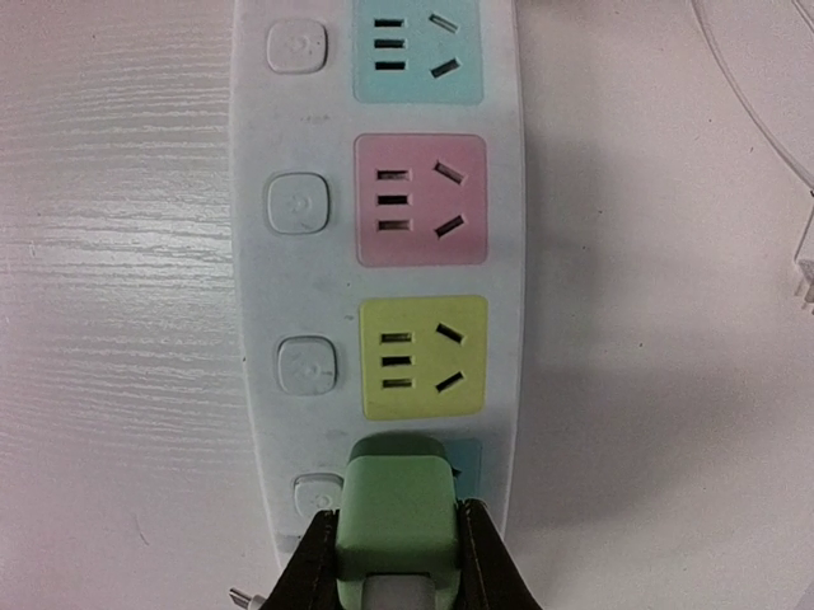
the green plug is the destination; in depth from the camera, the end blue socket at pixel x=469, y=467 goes closer
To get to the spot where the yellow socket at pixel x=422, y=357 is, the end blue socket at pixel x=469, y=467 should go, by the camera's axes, 15 mm left, 34 mm up and 7 mm back.
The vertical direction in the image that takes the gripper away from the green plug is down.
